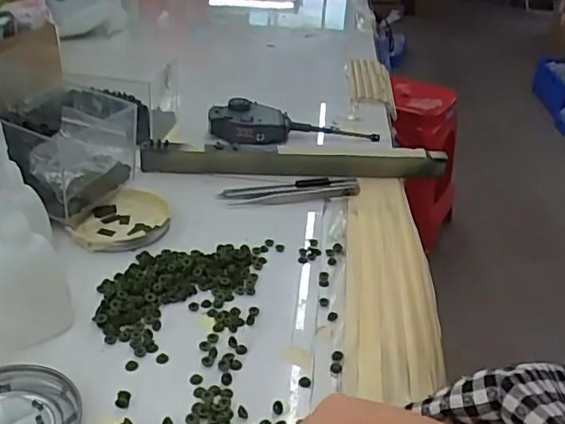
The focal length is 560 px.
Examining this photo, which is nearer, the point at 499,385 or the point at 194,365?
the point at 499,385

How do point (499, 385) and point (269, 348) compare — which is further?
point (269, 348)

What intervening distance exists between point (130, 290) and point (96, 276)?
3.0 cm

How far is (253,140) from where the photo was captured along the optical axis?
1.964 feet

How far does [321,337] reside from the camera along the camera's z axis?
36.8cm

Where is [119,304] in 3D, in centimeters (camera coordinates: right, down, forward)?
(-10.6, 6.0, 37.3)

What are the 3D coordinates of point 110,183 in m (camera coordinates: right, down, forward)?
(-0.148, -0.024, 0.492)

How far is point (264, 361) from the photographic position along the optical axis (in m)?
0.348

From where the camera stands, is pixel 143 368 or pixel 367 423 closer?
pixel 367 423

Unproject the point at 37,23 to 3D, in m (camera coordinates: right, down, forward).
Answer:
(-0.277, -0.213, 0.649)

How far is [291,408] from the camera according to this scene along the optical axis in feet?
1.039

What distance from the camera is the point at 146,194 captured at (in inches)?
19.24

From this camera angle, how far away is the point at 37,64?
65.0cm

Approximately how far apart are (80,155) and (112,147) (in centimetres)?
2.8

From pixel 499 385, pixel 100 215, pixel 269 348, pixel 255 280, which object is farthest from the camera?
pixel 100 215

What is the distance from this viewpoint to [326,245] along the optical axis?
0.458 metres

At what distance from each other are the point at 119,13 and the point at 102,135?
59.5 cm

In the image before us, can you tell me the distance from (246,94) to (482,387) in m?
1.198

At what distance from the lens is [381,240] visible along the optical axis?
18.05 inches

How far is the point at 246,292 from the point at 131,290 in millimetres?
78

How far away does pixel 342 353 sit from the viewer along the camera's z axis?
1.146 ft

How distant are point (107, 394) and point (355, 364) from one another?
14.4 cm

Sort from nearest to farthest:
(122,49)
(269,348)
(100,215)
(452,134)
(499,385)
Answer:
(499,385) < (269,348) < (100,215) < (122,49) < (452,134)
